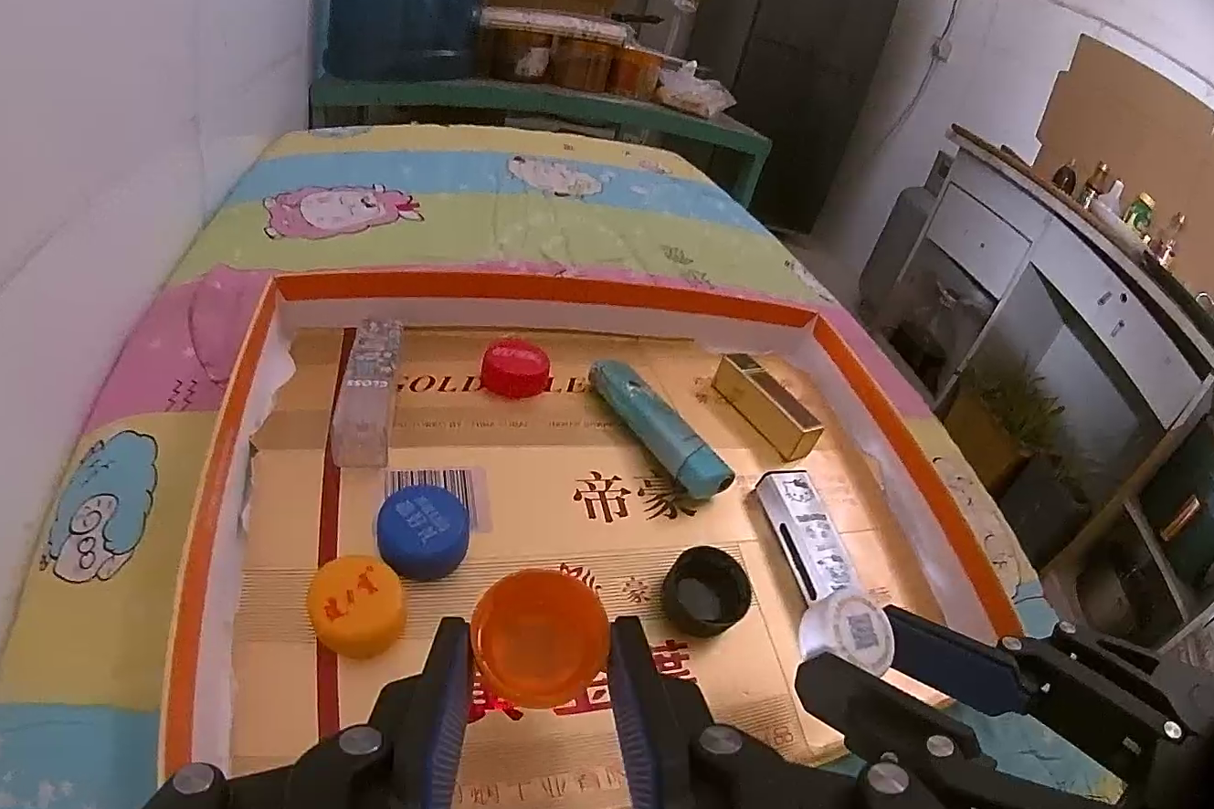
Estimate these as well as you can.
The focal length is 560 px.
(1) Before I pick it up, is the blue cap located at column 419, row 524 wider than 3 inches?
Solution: nope
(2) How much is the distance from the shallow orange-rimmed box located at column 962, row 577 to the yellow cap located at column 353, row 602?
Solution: 9.9 inches
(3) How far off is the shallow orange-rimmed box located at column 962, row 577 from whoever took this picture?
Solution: 8.0 inches
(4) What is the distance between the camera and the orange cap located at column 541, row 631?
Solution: 4.9 inches
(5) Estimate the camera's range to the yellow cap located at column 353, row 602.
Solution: 6.1 inches
